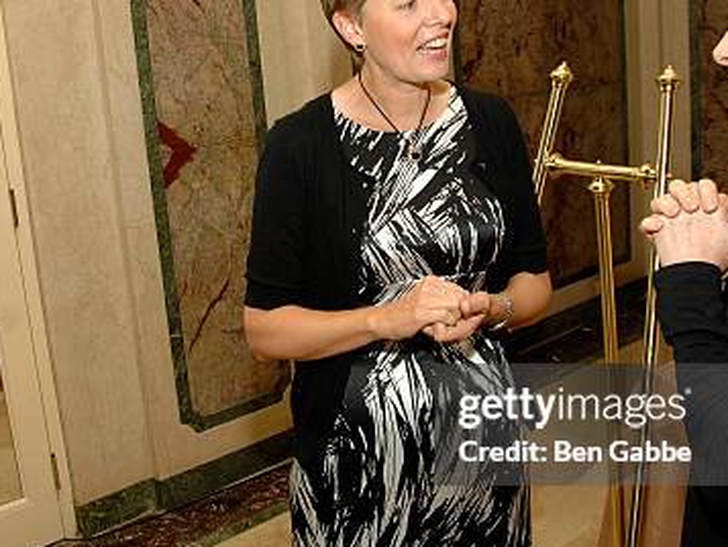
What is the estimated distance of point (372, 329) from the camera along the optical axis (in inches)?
64.6

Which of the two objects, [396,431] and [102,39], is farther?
[102,39]

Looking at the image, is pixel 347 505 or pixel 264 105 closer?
pixel 347 505

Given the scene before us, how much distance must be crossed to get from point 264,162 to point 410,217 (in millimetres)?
257

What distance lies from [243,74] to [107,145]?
61cm

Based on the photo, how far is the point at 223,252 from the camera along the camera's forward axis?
367 centimetres

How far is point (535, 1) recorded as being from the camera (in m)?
5.03

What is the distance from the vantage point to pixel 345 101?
1775 millimetres

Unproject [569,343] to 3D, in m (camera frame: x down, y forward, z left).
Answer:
(0.35, 5.28, -1.03)

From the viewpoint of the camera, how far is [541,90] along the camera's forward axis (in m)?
5.12

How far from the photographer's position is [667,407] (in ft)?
6.23

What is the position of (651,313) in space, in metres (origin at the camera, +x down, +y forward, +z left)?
(0.07, 1.80, -0.49)

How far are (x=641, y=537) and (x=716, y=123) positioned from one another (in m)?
4.00

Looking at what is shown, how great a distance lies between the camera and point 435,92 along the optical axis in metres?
1.81

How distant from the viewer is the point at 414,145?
174 centimetres

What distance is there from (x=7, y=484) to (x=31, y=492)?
0.08m

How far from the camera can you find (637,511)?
6.08ft

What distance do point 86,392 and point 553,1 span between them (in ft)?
10.1

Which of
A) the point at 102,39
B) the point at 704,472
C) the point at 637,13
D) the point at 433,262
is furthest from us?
the point at 637,13

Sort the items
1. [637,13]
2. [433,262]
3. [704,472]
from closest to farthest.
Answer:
[704,472]
[433,262]
[637,13]

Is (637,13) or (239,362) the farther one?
(637,13)

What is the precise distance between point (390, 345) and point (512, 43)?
11.2 feet

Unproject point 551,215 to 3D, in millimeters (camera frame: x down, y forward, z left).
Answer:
(-290, 5264, -935)
